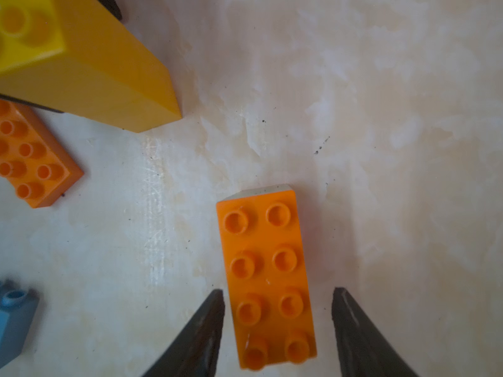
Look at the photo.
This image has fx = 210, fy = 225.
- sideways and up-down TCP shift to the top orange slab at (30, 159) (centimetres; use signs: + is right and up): -15.0, +4.2
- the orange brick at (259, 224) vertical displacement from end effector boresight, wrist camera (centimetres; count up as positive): +3.6
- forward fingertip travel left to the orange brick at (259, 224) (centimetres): 0.6
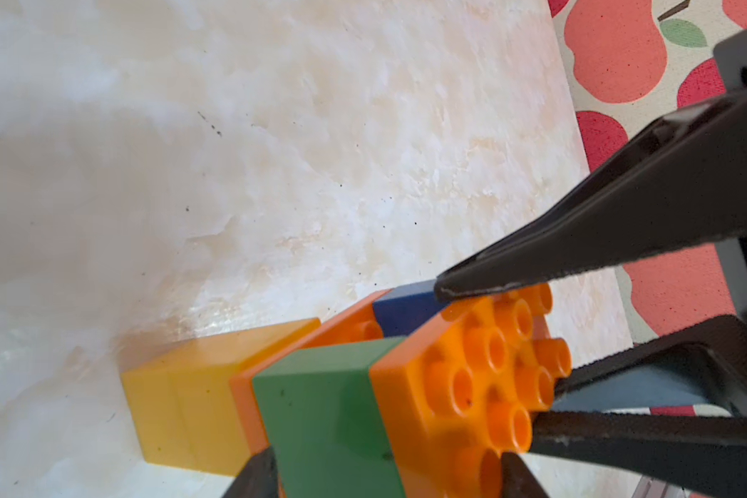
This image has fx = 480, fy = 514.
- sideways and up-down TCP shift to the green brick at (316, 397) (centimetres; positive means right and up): -1.5, +0.7
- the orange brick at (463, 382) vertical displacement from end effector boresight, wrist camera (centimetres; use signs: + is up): +1.6
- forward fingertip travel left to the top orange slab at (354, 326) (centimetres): 4.6
